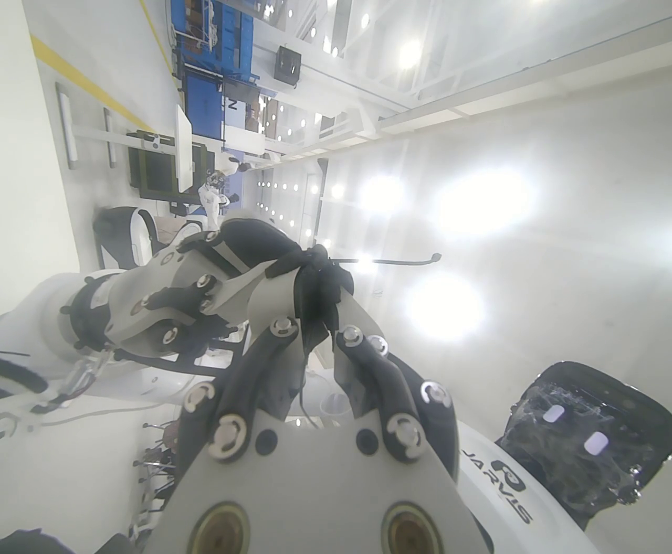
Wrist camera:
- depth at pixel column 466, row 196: 3.7 metres
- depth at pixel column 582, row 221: 2.7 metres
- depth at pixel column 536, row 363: 3.0 metres
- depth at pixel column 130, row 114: 2.5 metres
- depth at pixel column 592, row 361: 2.6 metres
